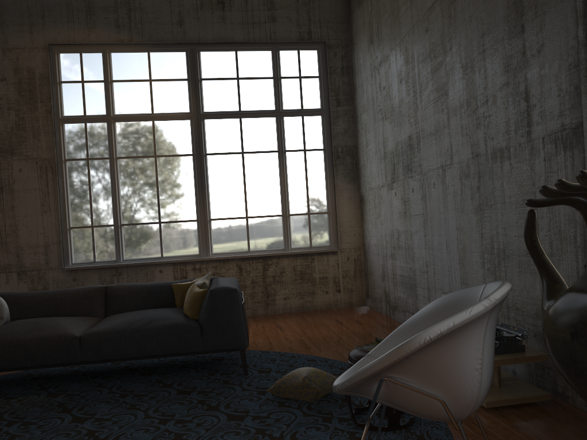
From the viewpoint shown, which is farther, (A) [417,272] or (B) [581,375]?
(A) [417,272]

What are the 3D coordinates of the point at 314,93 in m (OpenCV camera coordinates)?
(0.34, -2.34, 8.29)

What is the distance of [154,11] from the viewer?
7.85 metres

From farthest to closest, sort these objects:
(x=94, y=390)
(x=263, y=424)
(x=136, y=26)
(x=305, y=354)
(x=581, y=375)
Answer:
(x=136, y=26), (x=305, y=354), (x=94, y=390), (x=263, y=424), (x=581, y=375)

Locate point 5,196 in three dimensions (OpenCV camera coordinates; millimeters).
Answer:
(-4282, -597, 7553)

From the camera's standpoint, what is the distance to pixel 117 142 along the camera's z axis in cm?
785

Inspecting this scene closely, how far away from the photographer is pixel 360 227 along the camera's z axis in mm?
8325

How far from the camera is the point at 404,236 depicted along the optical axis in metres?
6.40

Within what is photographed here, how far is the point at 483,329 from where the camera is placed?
199 cm

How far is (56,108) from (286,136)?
3.52 meters

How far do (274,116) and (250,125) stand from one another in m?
0.42

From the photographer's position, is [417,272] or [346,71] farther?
[346,71]

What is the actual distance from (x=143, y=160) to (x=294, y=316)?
3.37 meters

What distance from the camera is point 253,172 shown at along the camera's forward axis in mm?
8144

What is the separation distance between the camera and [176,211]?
7978mm

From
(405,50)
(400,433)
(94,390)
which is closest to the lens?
(400,433)

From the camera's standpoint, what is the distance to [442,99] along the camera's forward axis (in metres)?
5.12

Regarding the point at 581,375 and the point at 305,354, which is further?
the point at 305,354

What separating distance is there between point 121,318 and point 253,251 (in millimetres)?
3477

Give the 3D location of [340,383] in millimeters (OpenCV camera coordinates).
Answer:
(199, 626, 2160)

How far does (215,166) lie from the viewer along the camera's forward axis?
8.06 meters

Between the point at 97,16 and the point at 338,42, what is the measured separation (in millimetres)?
3765

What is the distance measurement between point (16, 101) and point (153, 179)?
2.28 meters
